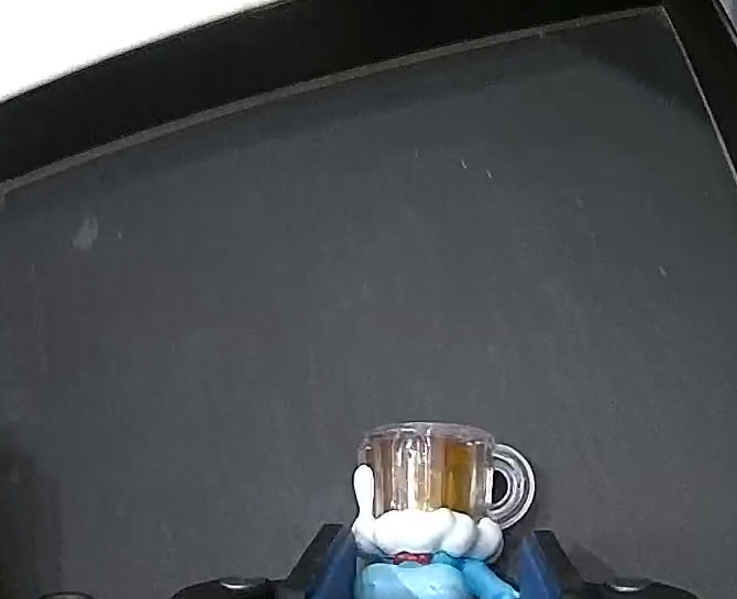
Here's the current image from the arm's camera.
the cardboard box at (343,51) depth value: Not found
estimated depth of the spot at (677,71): 8.1 in
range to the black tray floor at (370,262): 8.0 in
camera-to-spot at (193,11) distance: 11.3 in
